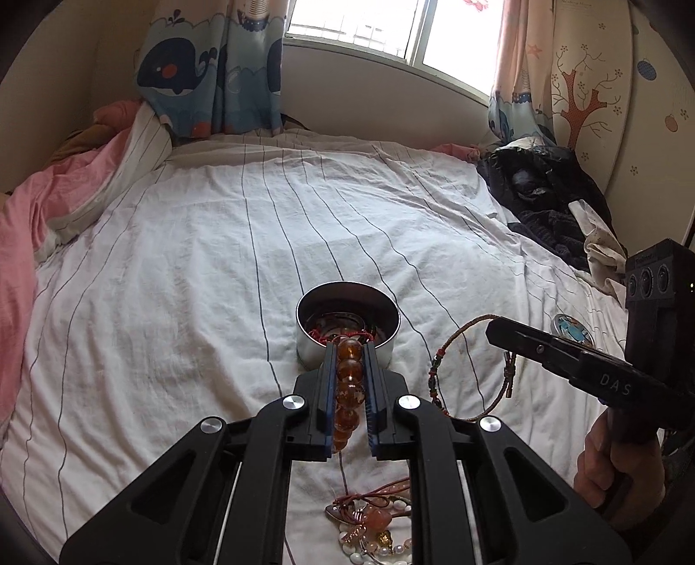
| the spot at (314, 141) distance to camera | 84 cm. |
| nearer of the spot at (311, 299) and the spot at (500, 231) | The spot at (311, 299). |
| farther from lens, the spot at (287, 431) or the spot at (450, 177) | The spot at (450, 177). |
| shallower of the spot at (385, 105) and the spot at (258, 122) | The spot at (258, 122). |
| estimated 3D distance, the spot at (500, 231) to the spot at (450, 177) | 35 cm. |
